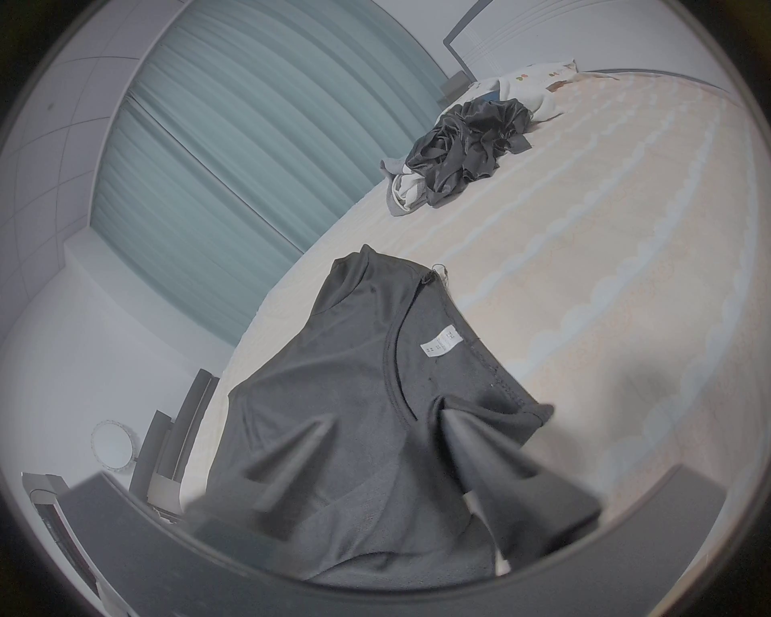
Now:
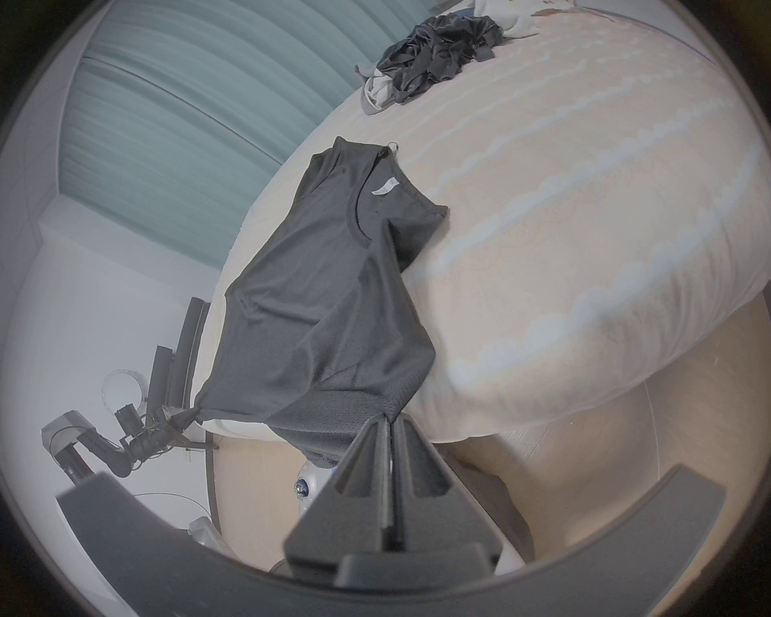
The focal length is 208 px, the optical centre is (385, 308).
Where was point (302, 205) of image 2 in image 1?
[321, 323]
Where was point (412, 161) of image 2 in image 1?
[475, 301]
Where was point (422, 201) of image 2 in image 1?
[508, 384]
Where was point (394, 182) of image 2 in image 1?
[455, 336]
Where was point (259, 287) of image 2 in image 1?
[265, 414]
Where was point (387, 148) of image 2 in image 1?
[433, 273]
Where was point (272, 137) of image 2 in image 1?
[296, 227]
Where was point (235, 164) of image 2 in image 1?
[259, 247]
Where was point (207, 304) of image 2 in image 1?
[215, 380]
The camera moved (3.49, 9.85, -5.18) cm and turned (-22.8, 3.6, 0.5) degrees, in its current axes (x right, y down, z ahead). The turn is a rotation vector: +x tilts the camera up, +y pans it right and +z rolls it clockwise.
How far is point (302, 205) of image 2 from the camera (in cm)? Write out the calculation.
In image 1: (321, 323)
Lens distortion: too large to triangulate
Estimated depth ≈ 37.6 cm
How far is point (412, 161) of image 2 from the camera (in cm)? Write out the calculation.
In image 1: (475, 301)
Lens distortion: too large to triangulate
Estimated depth ≈ 21.2 cm
